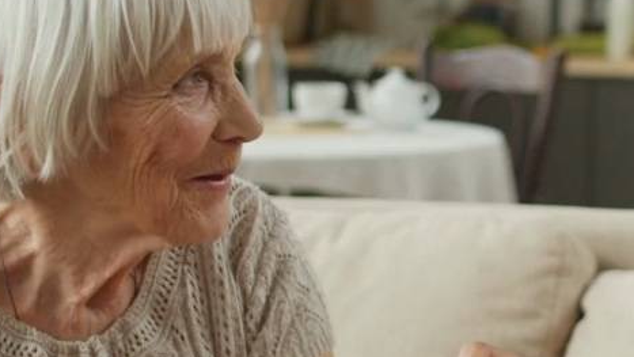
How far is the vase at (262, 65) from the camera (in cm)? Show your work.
Opposite edges: (262, 27), (268, 116)
Physical size ≈ 22.3 cm
Size in pixels = √((268 - 262)² + (116 - 27)²) = 89 px
Focal length ≈ 1780 px
Depth = focal length · physical size / size in pixels = 1780 · 22.3 / 89 = 446.0 cm
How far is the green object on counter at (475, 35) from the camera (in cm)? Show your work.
Opposite edges: (430, 41), (506, 34)
Physical size ≈ 25.6 cm
Size in pixels = √((506 - 430)² + (41 - 34)²) = 76 px
Depth = focal length · physical size / size in pixels = 1780 · 25.6 / 76 = 599.6 cm
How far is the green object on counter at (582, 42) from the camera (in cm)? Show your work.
Opposite edges: (553, 44), (606, 43)
Physical size ≈ 18.0 cm
Size in pixels = √((606 - 553)² + (44 - 43)²) = 53 px
Depth = focal length · physical size / size in pixels = 1780 · 18.0 / 53 = 604.5 cm
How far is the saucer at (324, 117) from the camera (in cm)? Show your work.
Opposite edges: (292, 115), (349, 115)
Physical size ≈ 13.4 cm
Size in pixels = 349 - 292 = 57 px
Depth = focal length · physical size / size in pixels = 1780 · 13.4 / 57 = 418.5 cm
